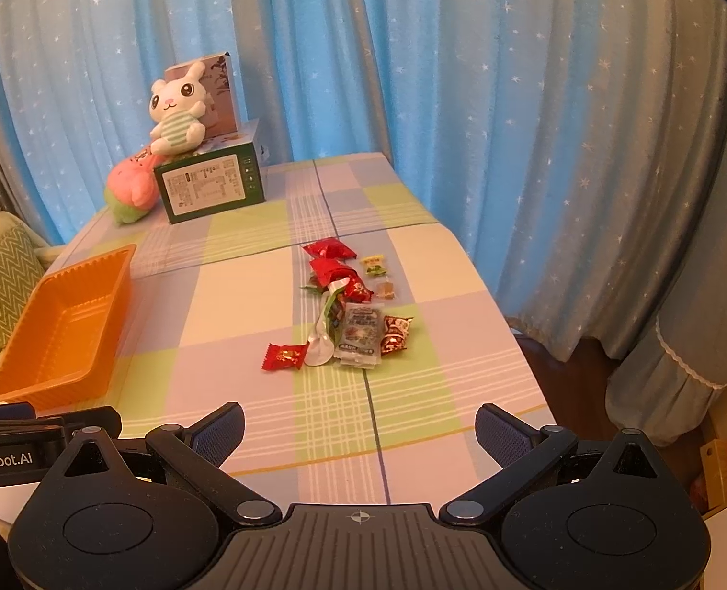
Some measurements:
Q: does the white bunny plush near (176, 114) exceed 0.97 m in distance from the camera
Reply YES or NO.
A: NO
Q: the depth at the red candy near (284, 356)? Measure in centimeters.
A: Its depth is about 35.6 cm.
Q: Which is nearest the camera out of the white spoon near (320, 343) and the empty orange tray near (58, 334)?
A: Going with the white spoon.
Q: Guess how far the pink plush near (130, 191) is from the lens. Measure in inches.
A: Its depth is about 24.3 in.
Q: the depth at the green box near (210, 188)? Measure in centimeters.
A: I'd estimate 62.2 cm.
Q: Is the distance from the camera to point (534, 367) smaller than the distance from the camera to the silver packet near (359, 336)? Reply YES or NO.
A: NO
